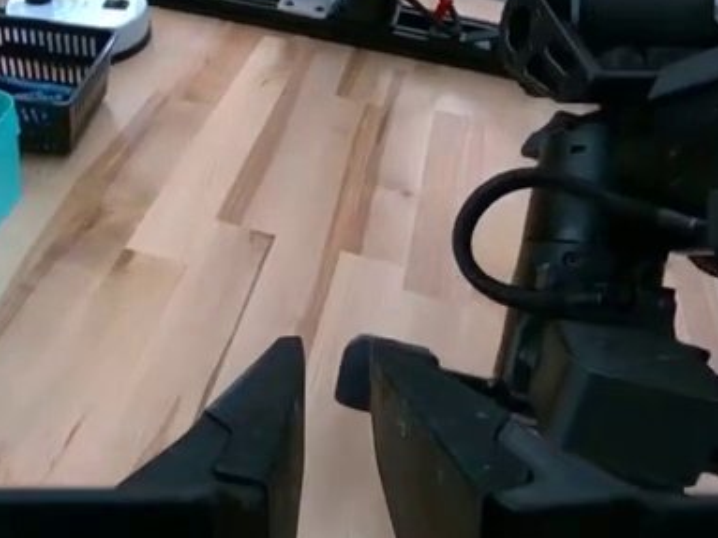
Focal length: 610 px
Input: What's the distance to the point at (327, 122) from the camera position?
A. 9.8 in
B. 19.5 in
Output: B
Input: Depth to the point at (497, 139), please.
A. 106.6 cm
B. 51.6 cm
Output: B
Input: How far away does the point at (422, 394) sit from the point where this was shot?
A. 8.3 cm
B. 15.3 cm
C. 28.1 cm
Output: A
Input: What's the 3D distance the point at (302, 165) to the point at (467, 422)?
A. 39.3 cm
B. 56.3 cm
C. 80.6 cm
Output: A
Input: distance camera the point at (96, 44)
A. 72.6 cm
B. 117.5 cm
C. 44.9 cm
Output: C
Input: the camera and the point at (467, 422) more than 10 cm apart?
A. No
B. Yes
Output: A
